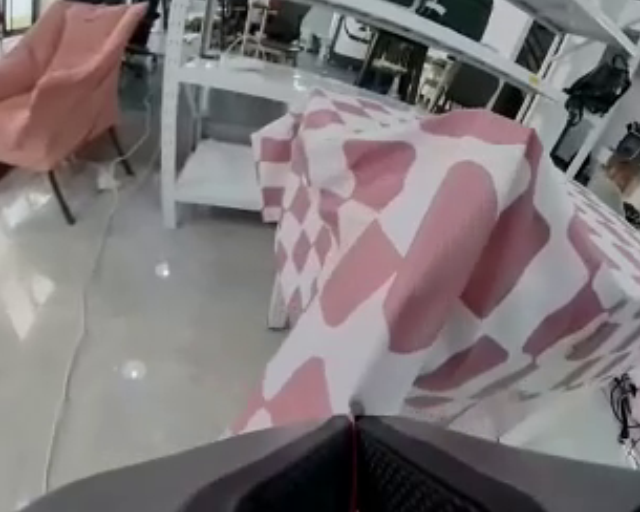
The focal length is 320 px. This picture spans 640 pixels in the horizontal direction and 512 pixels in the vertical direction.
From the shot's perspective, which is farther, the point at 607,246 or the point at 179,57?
the point at 179,57

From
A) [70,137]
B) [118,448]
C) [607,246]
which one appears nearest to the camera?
[607,246]

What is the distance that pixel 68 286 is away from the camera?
97.8 centimetres

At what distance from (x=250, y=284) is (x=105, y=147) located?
1.222m

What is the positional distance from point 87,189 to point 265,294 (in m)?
1.078

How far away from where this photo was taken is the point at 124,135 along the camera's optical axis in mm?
1602

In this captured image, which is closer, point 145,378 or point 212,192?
point 145,378

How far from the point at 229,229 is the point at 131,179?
65.6 cm

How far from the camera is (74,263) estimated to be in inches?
41.59

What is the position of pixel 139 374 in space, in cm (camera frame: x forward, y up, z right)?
(83.7, -34.3, -53.1)

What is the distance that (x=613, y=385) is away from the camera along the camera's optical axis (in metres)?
1.057

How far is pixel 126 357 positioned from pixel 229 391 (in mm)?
331

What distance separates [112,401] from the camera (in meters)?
0.756

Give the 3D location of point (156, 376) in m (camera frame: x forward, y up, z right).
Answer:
(0.846, -0.348, -0.481)

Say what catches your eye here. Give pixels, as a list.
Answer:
- pink armchair (55, 82)

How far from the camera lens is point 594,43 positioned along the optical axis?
1.273m

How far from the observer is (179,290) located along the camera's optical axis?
3.592 feet

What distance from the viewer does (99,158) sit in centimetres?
158.2
